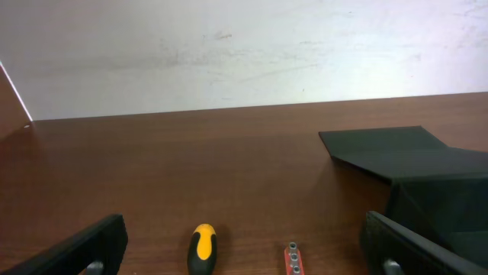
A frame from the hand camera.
- camera to the screwdriver distance pls
(Unit: mm) Just the number.
= 244
- Figure out whether the screwdriver lies left or right of the hand.
= left
- In the camera on the hand, the screwdriver is how much up or down from the gripper center line (mm)? Just the number. Positive means up.
= -136
